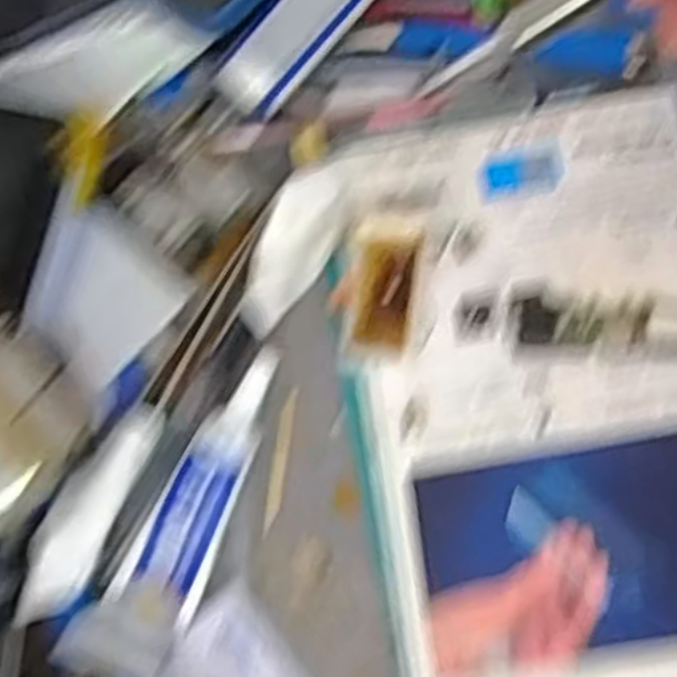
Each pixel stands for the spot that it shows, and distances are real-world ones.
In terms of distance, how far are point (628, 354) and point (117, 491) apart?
164 mm

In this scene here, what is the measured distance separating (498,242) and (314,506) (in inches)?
4.10

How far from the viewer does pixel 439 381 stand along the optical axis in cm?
30.9

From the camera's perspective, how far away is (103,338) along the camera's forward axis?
33.4 cm

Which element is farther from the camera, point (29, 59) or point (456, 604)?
point (29, 59)

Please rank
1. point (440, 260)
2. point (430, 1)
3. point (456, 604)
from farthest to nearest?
point (430, 1) > point (440, 260) > point (456, 604)

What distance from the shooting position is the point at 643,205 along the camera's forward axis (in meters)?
0.312

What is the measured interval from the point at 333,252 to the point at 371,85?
0.067m

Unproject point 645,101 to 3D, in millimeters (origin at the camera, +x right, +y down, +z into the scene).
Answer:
(104, -80, 325)

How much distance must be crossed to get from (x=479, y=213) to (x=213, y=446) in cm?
11.4

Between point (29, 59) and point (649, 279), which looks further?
point (29, 59)

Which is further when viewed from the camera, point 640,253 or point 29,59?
point 29,59

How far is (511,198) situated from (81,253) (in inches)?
5.61

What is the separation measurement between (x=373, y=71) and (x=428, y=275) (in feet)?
0.285

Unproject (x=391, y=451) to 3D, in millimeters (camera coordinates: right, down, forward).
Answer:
(17, 35, 304)

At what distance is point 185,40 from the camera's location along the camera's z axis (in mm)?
354

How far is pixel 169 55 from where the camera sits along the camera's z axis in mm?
354

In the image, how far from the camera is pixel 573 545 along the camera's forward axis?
0.286m

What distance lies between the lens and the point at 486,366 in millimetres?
307

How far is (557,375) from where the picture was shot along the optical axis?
30.2cm

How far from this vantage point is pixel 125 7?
14.19 inches

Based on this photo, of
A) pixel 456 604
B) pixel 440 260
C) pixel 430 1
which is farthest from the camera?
pixel 430 1

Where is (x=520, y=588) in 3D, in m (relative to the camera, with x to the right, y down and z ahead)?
(0.054, 0.073, 0.285)
